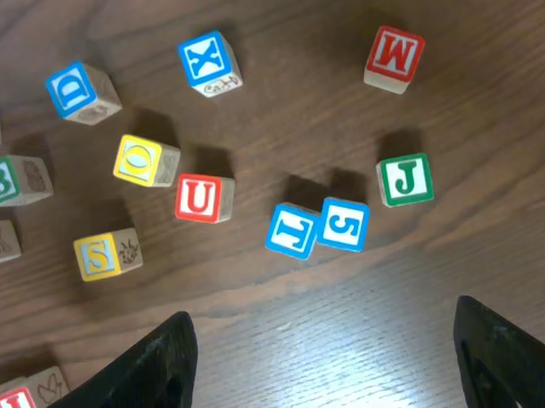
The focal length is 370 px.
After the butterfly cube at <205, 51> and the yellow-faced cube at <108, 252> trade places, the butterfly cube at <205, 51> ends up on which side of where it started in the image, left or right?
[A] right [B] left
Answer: [B]
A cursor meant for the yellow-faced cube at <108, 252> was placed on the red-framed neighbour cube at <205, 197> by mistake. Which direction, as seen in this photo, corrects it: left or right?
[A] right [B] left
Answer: [B]
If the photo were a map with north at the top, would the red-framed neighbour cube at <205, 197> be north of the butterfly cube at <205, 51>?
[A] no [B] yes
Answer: [A]
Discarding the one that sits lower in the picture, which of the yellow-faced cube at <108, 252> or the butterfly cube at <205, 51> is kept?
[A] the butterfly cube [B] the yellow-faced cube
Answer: [A]
